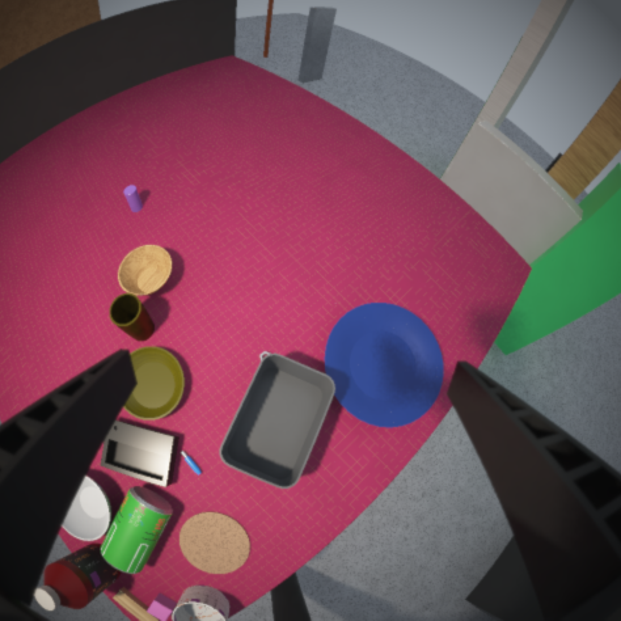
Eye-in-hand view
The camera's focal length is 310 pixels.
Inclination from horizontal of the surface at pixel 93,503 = 0°
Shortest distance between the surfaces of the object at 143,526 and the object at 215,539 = 1.0 inches
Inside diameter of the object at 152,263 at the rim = 3.6 inches
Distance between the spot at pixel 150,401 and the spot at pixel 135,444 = 2.8 inches
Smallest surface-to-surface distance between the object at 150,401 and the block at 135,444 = 0.5 inches
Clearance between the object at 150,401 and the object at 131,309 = 0.7 inches
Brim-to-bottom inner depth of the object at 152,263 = 1.4 inches
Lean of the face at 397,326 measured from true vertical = 68°
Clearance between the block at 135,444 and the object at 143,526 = 0.5 inches
